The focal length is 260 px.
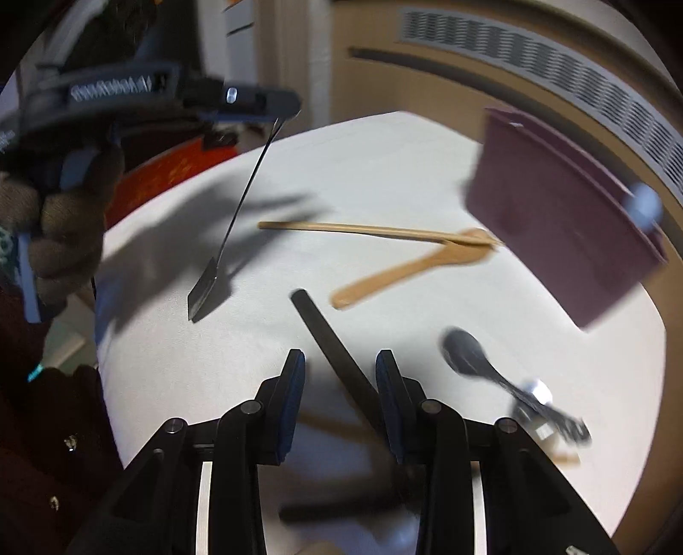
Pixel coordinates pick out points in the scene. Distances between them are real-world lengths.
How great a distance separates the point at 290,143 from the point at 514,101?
32.7cm

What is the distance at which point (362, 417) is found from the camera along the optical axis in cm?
12.7

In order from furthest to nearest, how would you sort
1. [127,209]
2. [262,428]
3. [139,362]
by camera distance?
[127,209]
[139,362]
[262,428]

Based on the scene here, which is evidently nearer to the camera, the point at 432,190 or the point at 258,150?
the point at 432,190

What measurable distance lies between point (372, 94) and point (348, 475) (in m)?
0.590

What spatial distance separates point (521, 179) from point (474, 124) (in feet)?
0.796

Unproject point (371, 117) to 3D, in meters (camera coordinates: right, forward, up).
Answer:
(0.051, 0.363, 0.283)

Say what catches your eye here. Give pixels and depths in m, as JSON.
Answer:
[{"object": "wooden chopstick", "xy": [372, 231], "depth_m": 0.200}, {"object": "steel spoon", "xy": [470, 354], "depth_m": 0.143}, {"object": "black handle", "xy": [337, 350], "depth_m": 0.148}, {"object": "wooden spoon", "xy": [410, 269], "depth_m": 0.180}, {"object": "white table", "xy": [384, 171], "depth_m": 0.258}]

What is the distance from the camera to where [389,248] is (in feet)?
0.636

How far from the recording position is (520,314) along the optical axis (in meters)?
0.160

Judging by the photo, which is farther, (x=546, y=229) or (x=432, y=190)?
(x=432, y=190)

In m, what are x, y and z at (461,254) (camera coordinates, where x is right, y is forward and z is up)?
(0.093, 0.187, 0.027)

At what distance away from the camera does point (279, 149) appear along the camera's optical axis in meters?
0.292

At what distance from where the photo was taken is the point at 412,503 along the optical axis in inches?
3.83

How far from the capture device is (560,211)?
0.135 meters

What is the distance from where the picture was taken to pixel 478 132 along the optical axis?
31.3 centimetres

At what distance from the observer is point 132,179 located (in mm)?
1220

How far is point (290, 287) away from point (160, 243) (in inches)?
5.58
